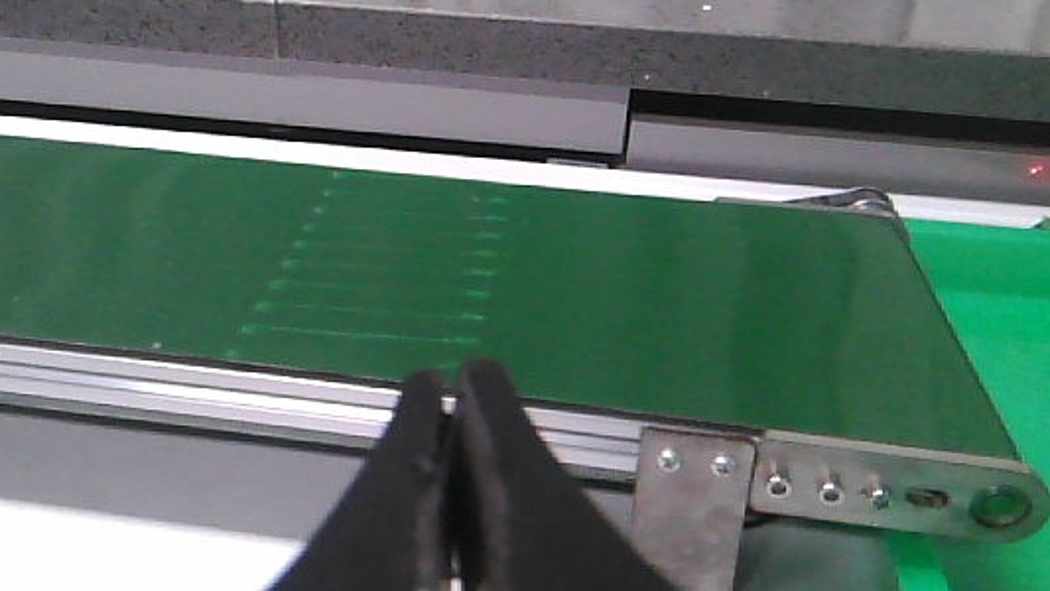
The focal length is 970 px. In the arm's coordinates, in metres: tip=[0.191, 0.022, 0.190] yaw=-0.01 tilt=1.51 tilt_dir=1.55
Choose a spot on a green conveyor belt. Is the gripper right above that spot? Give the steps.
Green conveyor belt: at (117, 239)
Going straight down, the gripper lands: below the picture
Gap right in the picture ≈ -0.127 m
Gap up in the picture ≈ 0.244 m
Picture right, in the arm's axes = (cos(yaw), sin(yaw)) = (cos(-0.01), sin(-0.01)) = (1.000, -0.010)
Picture up, in the arm's axes = (-sin(yaw), cos(yaw)) = (0.010, 1.000)
Move = gap right × picture right + gap up × picture up = -0.127 × (1.000, -0.010) + 0.244 × (0.010, 1.000) = (-0.125, 0.245) m
Target = tip + move = (0.191, 0.022) + (-0.125, 0.245) = (0.066, 0.267) m
Distance to move = √((-0.125)² + 0.245²) = 0.275 m
Lined up (within 0.02 m)? 0.275 ≥ 0.02, so no
